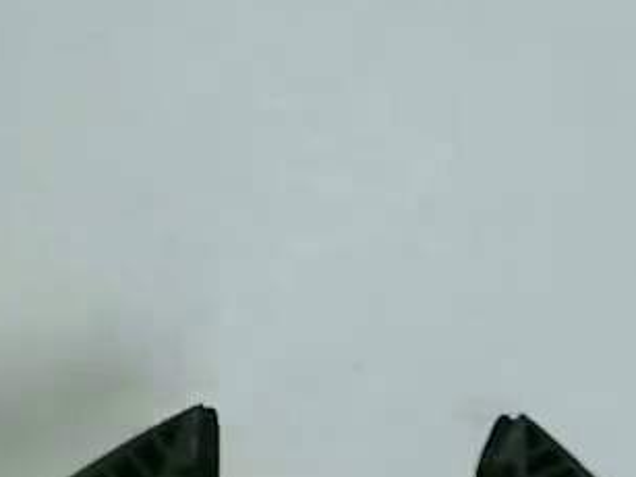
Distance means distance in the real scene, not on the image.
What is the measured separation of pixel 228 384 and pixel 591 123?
3.80 inches

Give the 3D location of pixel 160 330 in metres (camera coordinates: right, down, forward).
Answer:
(-0.028, 0.016, 0.164)

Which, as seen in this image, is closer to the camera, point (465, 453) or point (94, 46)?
point (94, 46)

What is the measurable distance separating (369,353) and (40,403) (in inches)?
2.54

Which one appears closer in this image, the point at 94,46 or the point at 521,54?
the point at 94,46

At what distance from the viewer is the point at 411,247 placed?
0.19 metres

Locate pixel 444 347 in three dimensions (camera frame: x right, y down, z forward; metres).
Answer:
(0.026, 0.022, 0.193)

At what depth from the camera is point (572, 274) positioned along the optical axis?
0.21 meters

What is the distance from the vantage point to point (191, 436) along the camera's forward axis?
12.1cm

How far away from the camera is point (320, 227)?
0.580 feet

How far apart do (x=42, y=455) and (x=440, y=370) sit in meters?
0.08

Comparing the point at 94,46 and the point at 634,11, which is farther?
the point at 634,11

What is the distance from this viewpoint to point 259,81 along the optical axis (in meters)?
0.17

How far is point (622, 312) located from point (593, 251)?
1.7cm

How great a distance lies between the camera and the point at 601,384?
0.21m

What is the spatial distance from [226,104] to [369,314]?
0.05 meters

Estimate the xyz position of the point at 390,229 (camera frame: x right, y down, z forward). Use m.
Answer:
(0.014, -0.002, 0.184)

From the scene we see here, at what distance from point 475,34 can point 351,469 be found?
0.292 ft

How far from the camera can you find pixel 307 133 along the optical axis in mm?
174

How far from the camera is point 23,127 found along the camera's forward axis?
151 mm

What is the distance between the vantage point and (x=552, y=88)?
0.20m
